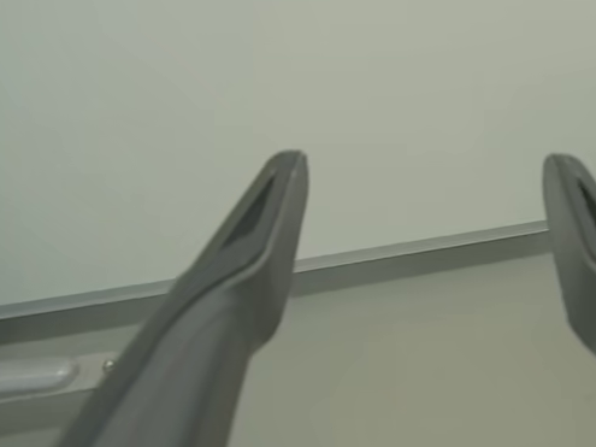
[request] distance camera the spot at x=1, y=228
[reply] 27.2 inches
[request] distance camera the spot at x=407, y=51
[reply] 24.1 inches
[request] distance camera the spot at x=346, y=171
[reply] 27.3 inches
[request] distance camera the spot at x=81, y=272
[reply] 29.0 inches
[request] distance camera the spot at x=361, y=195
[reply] 28.1 inches
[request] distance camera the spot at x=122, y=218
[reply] 27.6 inches
